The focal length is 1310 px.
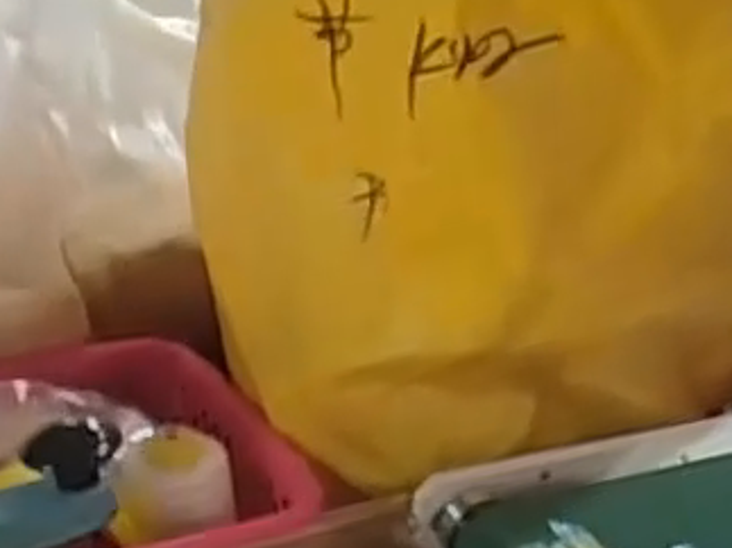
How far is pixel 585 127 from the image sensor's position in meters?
0.683

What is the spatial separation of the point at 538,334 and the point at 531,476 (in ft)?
0.265

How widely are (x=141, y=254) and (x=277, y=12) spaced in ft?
1.067

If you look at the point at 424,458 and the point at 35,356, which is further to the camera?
the point at 35,356

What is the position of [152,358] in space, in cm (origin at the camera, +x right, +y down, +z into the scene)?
(-14.8, 5.9, 90.7)

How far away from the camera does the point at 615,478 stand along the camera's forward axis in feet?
2.391

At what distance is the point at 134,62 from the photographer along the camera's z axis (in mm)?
1037

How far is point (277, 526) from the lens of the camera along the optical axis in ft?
2.422

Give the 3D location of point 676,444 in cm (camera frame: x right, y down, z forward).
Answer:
(18.2, 10.0, 76.0)

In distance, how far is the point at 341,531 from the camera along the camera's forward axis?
74.9cm

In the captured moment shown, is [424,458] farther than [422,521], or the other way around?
[424,458]

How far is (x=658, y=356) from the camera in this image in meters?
0.804

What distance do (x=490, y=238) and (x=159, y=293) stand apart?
378mm

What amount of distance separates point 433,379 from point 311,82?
17.9 cm

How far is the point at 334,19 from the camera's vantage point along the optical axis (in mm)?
683

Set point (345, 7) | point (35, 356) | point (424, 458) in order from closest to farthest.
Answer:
1. point (345, 7)
2. point (424, 458)
3. point (35, 356)

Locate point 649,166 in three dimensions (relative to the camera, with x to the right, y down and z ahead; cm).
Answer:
(15.1, -5.7, 70.5)

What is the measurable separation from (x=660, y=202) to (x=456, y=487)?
0.631ft

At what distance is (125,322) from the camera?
0.991 metres

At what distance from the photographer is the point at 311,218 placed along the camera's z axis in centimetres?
75.4

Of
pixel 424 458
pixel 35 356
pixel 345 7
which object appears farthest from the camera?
pixel 35 356

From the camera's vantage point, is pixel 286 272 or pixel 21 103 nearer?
pixel 286 272

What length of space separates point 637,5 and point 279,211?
0.243 m
